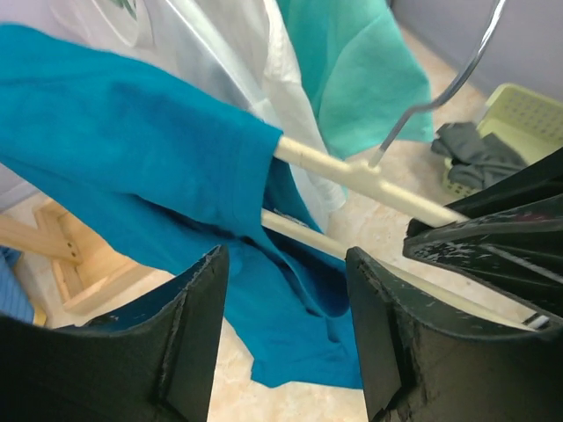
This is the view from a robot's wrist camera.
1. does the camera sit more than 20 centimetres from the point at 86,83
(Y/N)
N
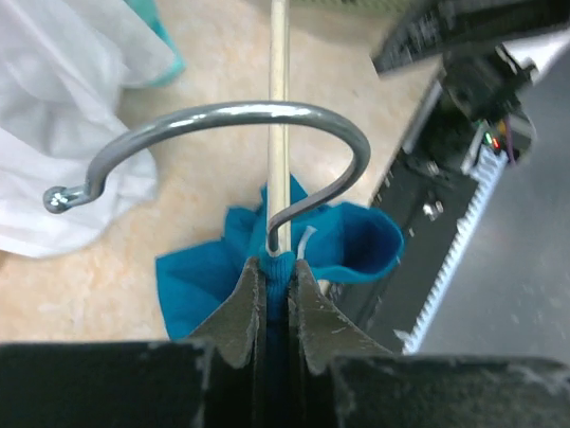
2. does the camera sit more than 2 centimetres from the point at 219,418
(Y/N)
Y
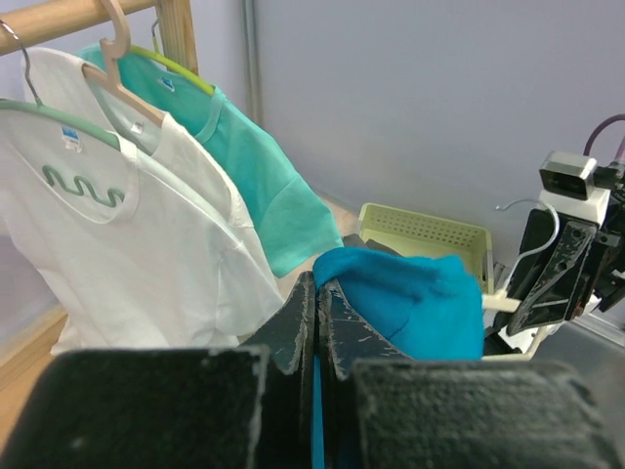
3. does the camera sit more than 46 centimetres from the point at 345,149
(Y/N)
Y
